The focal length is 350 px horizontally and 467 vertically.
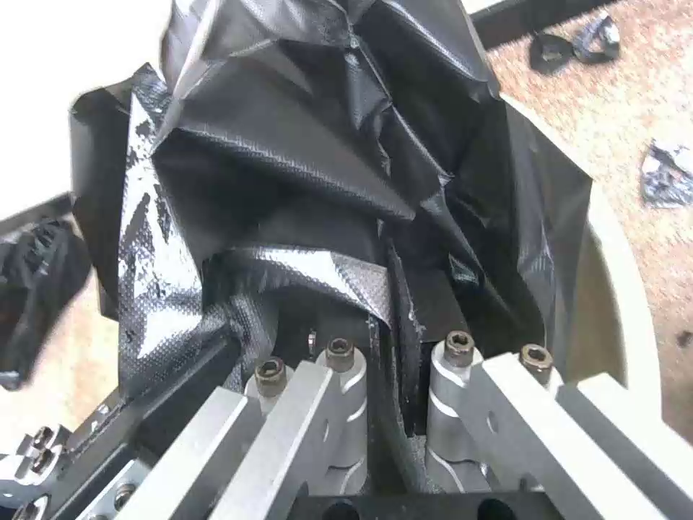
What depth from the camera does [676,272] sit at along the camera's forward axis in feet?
1.191

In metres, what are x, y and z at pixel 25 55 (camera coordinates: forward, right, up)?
(0.529, -0.496, 0.234)

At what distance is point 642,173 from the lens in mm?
396

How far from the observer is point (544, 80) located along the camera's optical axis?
0.476 m

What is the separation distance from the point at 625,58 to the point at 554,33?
0.092 meters

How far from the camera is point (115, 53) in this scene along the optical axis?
52.7cm

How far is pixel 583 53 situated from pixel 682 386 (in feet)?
1.067

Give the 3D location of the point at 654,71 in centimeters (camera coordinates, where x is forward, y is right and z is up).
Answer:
(41.7, 37.4, 17.0)

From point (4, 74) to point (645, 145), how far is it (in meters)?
0.924

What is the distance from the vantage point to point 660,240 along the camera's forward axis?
14.77 inches

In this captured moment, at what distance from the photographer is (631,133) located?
1.352ft

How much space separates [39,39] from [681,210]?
85.7cm

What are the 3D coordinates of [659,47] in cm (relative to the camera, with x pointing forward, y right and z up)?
(42.1, 38.4, 19.4)

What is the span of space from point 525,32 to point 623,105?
0.500ft

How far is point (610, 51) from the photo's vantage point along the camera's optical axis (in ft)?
1.457

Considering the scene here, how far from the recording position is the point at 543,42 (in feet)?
1.602

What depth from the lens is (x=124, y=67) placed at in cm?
54.3
